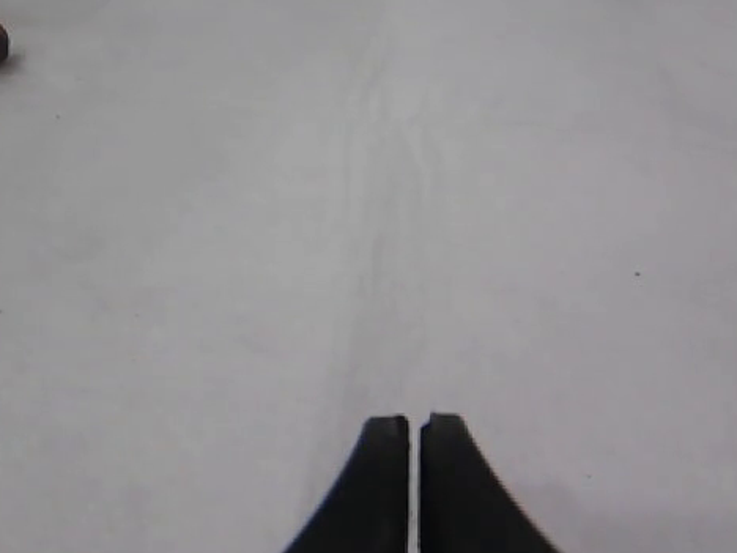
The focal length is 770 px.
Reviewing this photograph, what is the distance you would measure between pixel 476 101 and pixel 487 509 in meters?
0.26

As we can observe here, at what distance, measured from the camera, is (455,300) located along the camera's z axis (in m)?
0.26

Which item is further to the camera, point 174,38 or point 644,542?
point 174,38

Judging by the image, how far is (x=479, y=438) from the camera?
0.742 ft

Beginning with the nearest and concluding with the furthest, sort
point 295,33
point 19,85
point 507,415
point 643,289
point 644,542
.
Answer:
point 644,542 < point 507,415 < point 643,289 < point 19,85 < point 295,33

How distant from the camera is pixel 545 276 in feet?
0.88

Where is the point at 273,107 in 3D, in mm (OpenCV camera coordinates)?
(-39, -70, 320)

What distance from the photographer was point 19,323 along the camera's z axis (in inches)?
9.76

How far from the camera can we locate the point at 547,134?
12.46 inches

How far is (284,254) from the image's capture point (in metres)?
0.27

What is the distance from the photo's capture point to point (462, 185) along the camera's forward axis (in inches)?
11.61

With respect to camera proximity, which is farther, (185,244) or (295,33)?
(295,33)

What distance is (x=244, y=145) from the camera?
0.30m

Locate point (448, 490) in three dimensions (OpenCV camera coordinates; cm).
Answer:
(1.0, 2.7, 9.7)

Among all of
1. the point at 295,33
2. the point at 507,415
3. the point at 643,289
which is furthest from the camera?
the point at 295,33

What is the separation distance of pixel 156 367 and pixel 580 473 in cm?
12.9

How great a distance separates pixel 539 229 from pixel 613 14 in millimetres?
161

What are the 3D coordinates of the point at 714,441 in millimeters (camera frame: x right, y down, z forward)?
(103, 49, 228)

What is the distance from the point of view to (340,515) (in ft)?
0.30

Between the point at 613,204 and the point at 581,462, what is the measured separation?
112mm

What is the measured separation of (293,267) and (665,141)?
6.59 inches

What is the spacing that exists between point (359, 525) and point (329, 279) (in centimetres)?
17.6

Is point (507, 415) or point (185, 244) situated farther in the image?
point (185, 244)
